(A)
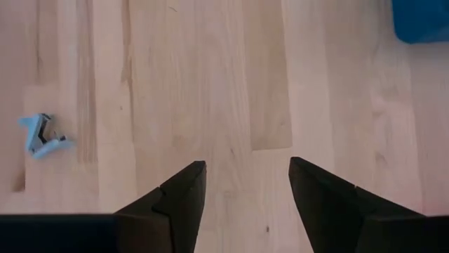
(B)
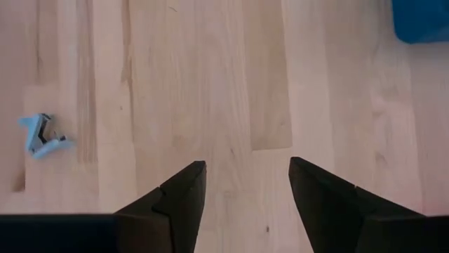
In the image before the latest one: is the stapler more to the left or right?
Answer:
left
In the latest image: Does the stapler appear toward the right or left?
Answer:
left
